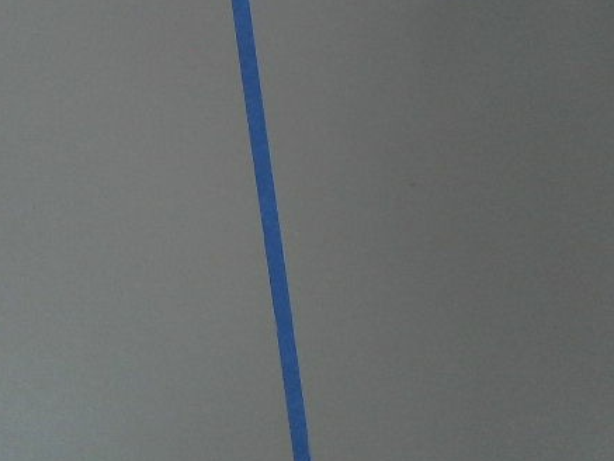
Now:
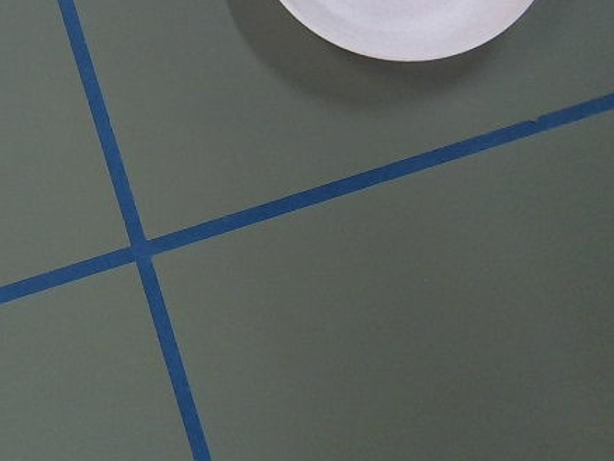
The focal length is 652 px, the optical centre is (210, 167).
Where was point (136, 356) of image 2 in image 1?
out of view
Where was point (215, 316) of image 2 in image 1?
out of view
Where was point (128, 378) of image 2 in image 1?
[190, 19]
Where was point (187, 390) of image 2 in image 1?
[251, 41]
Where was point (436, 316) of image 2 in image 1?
[534, 9]
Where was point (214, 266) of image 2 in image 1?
out of view
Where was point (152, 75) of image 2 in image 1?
out of view
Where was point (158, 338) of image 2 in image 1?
out of view
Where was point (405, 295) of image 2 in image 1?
out of view
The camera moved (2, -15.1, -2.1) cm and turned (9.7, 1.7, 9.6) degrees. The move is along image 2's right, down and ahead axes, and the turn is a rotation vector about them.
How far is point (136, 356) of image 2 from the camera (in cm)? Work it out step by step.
Match in image 1: out of view, so can't triangulate
Estimated depth ≈ 41.3 cm
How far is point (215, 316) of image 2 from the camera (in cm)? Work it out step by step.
Match in image 1: out of view, so can't triangulate
Estimated depth ≈ 41.6 cm
